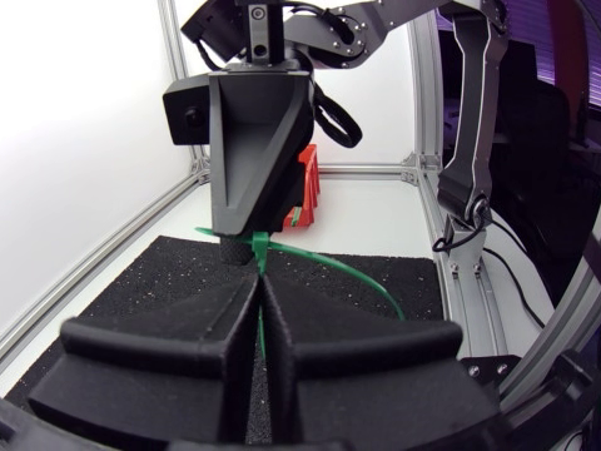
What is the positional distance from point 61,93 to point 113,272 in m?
0.424

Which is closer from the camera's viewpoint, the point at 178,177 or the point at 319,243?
the point at 319,243

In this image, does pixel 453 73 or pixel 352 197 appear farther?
pixel 453 73

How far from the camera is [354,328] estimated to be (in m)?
0.050

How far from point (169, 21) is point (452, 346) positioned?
97.5 centimetres

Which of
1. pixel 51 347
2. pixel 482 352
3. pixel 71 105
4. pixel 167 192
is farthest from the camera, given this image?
pixel 167 192

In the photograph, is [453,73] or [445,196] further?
[453,73]

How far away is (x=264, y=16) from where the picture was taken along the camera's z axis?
4.23 inches

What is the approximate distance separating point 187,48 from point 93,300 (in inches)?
30.14

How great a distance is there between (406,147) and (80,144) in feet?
2.754

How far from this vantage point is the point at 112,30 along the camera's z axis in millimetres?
483

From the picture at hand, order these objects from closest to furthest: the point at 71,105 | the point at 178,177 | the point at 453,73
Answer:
the point at 71,105
the point at 178,177
the point at 453,73

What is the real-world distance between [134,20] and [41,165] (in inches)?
19.64

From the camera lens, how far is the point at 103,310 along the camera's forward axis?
0.404 m

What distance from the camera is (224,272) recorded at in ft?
1.603

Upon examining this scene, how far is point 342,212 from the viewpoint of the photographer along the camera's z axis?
65.0 cm

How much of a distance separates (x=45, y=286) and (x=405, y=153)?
0.962 m

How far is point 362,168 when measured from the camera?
0.781 metres

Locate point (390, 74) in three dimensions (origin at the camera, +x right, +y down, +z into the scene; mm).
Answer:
(248, -386, 646)

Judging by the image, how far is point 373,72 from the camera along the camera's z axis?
0.654m

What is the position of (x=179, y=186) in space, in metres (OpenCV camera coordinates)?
(-0.371, -0.120, 0.813)

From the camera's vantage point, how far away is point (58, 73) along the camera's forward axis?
37.5 centimetres

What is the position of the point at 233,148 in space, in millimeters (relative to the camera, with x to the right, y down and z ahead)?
(-28, -33, 116)
